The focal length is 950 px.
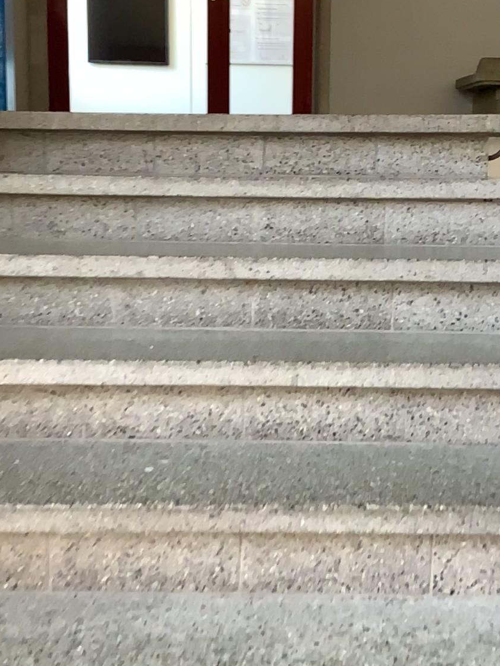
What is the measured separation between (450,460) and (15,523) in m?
0.73

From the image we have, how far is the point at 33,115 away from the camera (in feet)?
8.81

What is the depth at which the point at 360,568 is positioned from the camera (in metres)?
1.54

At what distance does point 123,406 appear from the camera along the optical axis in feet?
6.18

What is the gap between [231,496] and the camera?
1.55 m

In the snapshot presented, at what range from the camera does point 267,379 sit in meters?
1.80

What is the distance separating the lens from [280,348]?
1.91 metres

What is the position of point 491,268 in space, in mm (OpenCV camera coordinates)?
(555, -150, 2179)

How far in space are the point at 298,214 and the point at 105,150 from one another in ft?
1.97

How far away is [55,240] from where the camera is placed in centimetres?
231

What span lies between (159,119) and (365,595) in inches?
60.6

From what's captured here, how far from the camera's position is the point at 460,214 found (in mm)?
2357

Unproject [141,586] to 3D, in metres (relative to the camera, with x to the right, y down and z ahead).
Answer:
(-0.17, 0.40, 1.55)

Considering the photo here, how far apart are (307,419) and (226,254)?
57cm

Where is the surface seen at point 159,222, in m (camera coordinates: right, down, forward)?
(-0.22, -0.27, 2.36)

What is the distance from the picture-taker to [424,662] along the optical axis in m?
1.35
